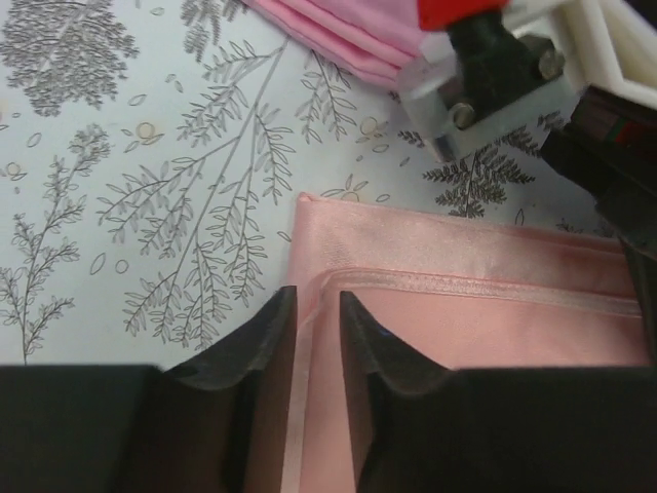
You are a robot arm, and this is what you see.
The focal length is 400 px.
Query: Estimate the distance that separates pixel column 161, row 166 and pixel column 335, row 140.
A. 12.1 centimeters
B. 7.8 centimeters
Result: B. 7.8 centimeters
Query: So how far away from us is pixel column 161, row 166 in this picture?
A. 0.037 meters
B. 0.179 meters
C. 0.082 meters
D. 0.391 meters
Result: B. 0.179 meters
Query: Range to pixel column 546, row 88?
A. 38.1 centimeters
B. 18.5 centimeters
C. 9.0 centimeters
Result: C. 9.0 centimeters
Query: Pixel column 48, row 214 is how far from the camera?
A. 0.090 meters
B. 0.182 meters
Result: B. 0.182 meters
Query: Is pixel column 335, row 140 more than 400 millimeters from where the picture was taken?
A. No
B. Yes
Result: A. No
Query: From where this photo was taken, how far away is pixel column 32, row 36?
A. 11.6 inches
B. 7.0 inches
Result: B. 7.0 inches
